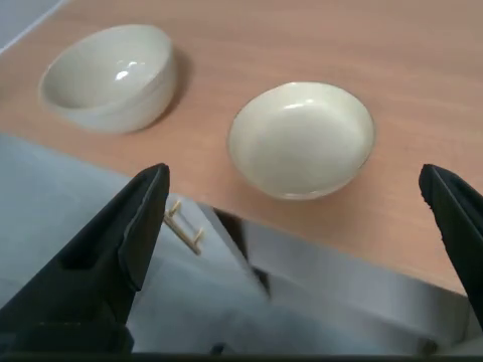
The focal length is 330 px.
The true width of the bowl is 0.140 m.
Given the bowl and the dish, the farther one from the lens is the bowl.
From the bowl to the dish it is 0.261 m.
